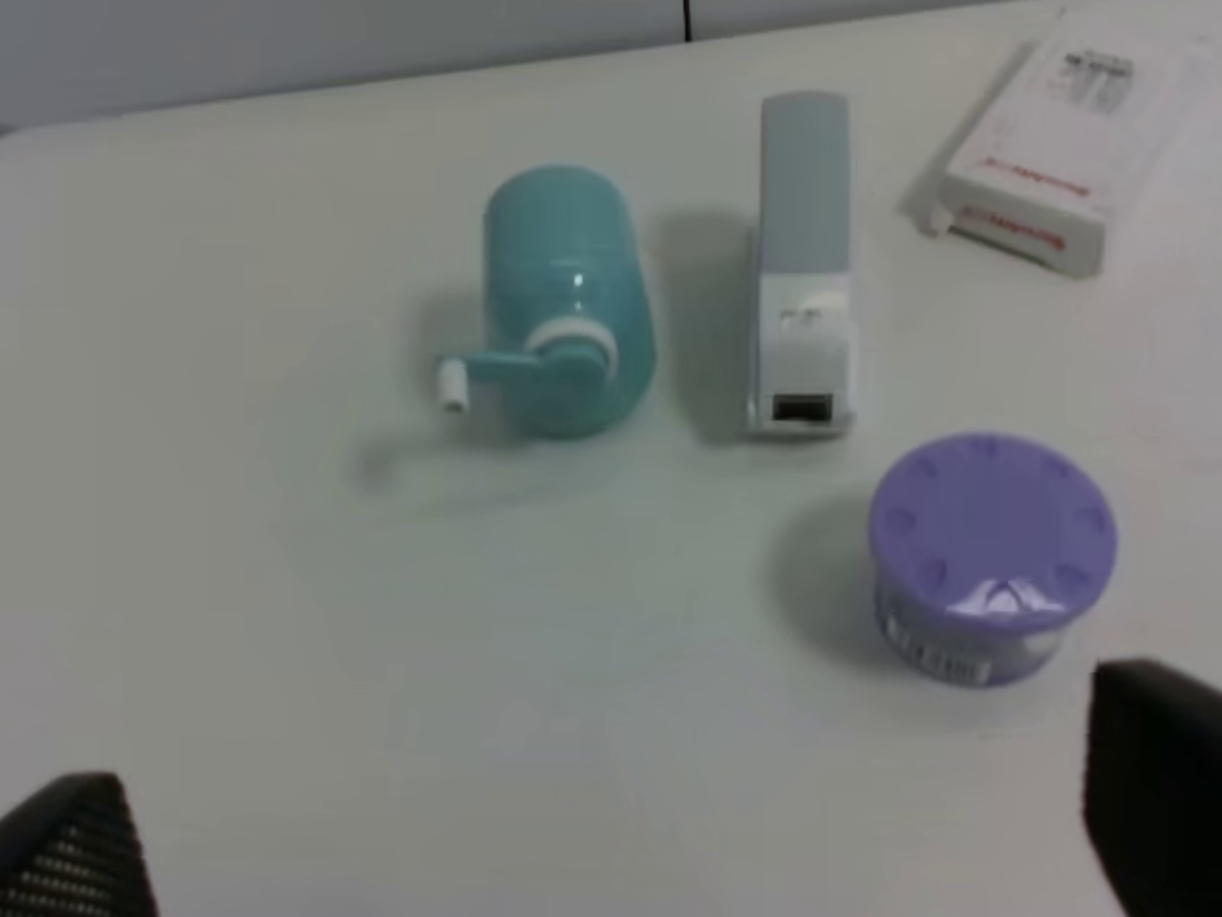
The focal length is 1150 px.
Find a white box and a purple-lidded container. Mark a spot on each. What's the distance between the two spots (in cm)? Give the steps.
White box: at (1045, 176), depth ≈ 51.4 cm
Purple-lidded container: at (990, 530), depth ≈ 37.3 cm
Offset across the image ≈ 16.3 cm
Depth offset = 51.4 - 37.3 = 14.1 cm
Total distance = √(offset across the image² + depth offset²) = √(16.3² + 14.1²) = 21.6 cm
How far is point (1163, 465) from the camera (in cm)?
45.1
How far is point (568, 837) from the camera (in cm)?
37.9
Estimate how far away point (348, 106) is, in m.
0.641
